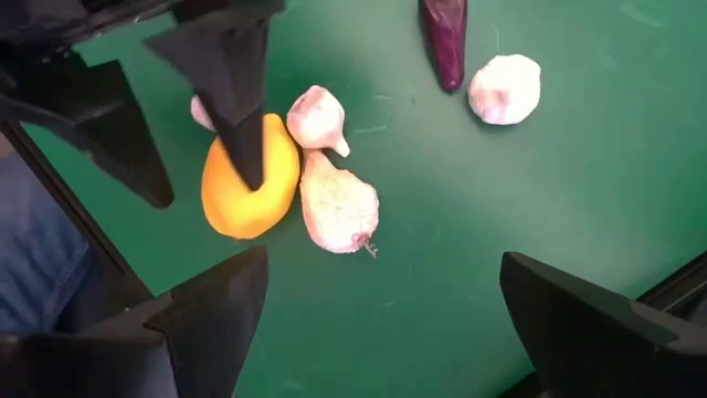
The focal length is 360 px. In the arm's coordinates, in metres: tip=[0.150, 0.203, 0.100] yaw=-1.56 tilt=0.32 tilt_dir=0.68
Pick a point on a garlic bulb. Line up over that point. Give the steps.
Garlic bulb: at (504, 87)
Spot straight below the gripper: (410, 214)
Error right in the image ≈ 0.046 m
Error up in the image ≈ 0.068 m
Image right, in the arm's axes = (cos(yaw), sin(yaw)) = (cos(-1.56), sin(-1.56)) = (0.011, -1.000)
Image up, in the arm's axes = (-sin(yaw), cos(yaw)) = (1.000, 0.011)
Move = error right × image right + error up × image up = 0.046 × (0.011, -1.000) + 0.068 × (1.000, 0.011) = (0.069, -0.045) m
Target = tip + move = (0.150, 0.203) + (0.069, -0.045) = (0.219, 0.158) m
Distance to move = √(0.069² + (-0.045)²) = 0.082 m
Lined up before moving (within 0.02 m)? 0.082 ≥ 0.02, so no
